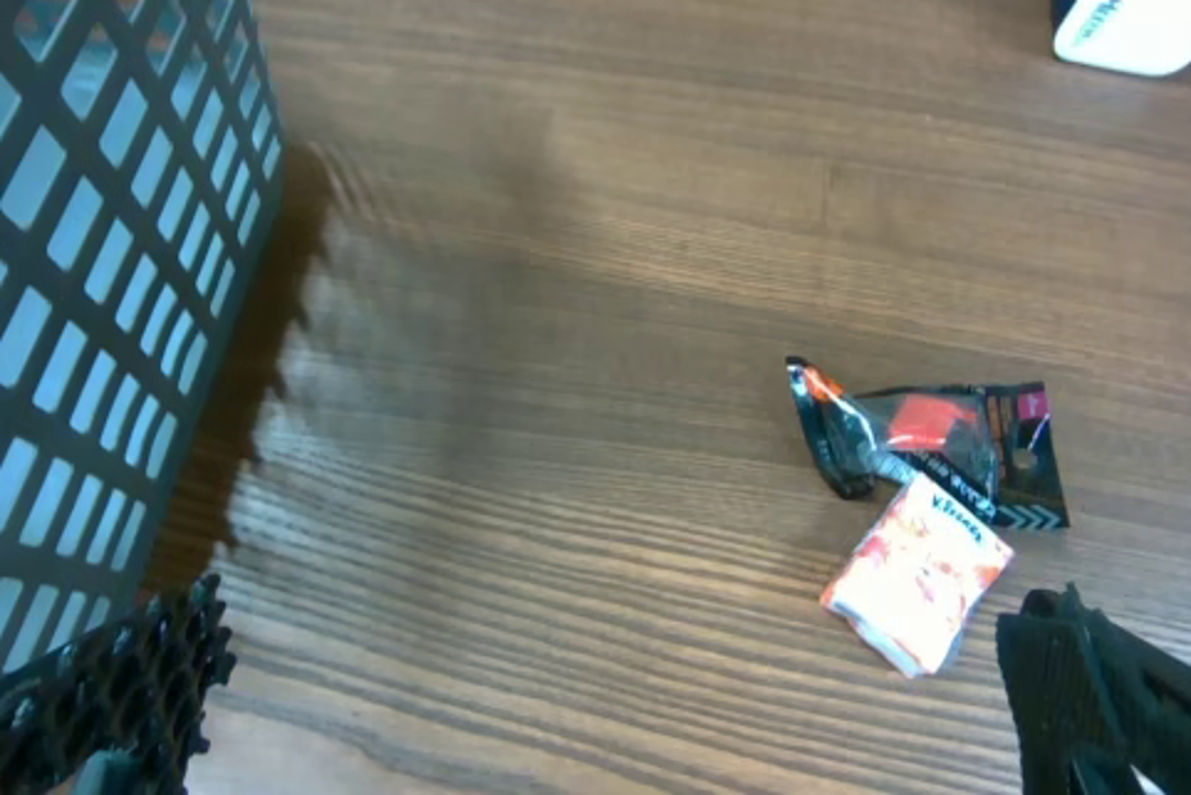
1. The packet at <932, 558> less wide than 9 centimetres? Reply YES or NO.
YES
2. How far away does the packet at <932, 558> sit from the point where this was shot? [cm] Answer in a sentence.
The range from the camera to the packet at <932, 558> is 34.7 centimetres.
